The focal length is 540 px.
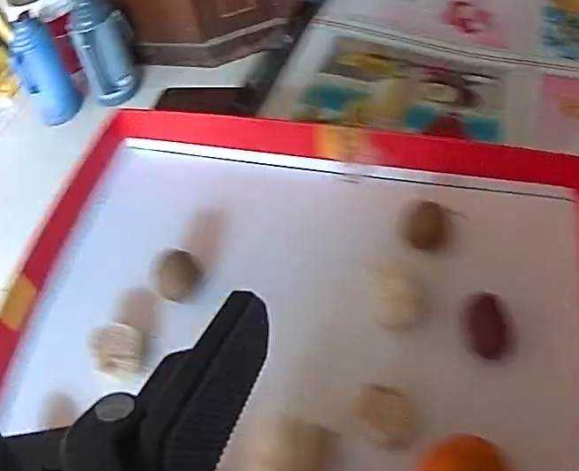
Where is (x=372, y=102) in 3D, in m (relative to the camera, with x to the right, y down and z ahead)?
(0.049, -0.080, 0.319)

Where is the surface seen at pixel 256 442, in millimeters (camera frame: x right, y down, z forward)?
(-16, 81, 204)

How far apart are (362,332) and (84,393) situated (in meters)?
0.130

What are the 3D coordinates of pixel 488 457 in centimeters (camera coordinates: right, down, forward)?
(6.1, 7.5, 16.1)

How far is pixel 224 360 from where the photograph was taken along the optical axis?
9.7 centimetres

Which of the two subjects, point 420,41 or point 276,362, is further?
point 420,41

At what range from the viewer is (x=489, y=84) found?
32.2 cm

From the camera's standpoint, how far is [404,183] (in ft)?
0.883

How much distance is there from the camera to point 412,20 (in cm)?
36.9

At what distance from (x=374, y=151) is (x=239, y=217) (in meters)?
0.076

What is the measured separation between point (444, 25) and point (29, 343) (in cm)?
34.0

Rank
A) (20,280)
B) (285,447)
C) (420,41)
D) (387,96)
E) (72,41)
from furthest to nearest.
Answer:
(72,41), (420,41), (387,96), (20,280), (285,447)

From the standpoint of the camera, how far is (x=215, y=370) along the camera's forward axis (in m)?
0.093

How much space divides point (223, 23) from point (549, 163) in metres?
1.464

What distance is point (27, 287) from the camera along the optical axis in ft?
0.799

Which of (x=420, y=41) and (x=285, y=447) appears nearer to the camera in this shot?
(x=285, y=447)

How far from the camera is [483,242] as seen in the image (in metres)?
0.241

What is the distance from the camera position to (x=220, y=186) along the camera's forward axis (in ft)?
0.940

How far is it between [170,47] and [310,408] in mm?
1564

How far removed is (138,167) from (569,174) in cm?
23.2

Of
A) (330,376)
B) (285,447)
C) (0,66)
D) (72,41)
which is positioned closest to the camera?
(285,447)

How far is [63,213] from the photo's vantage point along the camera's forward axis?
0.265m
